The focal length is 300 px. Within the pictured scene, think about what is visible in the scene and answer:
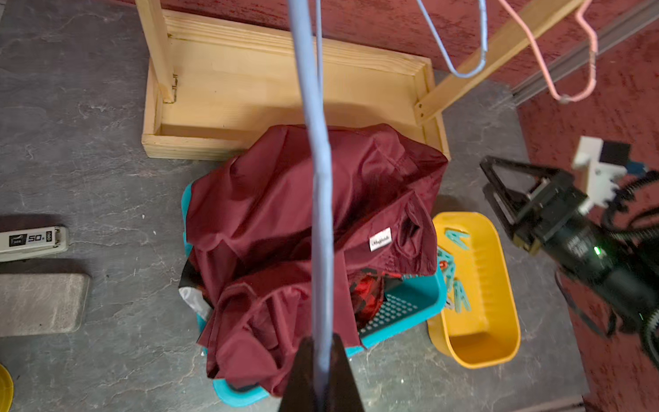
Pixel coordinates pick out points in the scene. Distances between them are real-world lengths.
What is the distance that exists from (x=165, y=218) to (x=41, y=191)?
0.167m

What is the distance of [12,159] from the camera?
406 mm

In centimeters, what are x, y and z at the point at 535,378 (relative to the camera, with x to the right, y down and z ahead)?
(40.8, 31.6, 63.5)

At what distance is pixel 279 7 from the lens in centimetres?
55.6

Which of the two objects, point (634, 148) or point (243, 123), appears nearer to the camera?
point (243, 123)

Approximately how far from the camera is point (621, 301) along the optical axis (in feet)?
1.010

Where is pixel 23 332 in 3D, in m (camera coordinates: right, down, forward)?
(-0.362, 0.138, 0.351)

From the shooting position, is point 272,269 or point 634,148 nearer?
point 272,269

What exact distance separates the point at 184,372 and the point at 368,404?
0.945 feet

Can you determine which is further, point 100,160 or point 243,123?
point 243,123

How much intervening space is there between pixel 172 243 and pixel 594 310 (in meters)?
0.871

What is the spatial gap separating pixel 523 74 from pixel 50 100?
40.46 inches

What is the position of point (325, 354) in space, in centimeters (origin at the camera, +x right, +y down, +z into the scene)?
(-0.1, 3.8, 8.5)

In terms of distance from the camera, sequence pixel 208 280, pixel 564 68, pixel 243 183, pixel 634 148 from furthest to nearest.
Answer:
pixel 564 68 > pixel 634 148 > pixel 243 183 > pixel 208 280

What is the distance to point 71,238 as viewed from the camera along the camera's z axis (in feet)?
1.355

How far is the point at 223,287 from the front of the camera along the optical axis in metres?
0.338

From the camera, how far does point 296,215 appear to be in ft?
1.218

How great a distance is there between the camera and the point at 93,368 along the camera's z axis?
394 millimetres

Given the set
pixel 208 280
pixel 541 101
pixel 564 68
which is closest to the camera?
pixel 208 280

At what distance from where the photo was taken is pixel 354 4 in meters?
0.556

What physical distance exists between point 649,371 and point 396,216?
2.057 feet

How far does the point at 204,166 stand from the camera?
498mm

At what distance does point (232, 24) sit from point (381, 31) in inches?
12.24
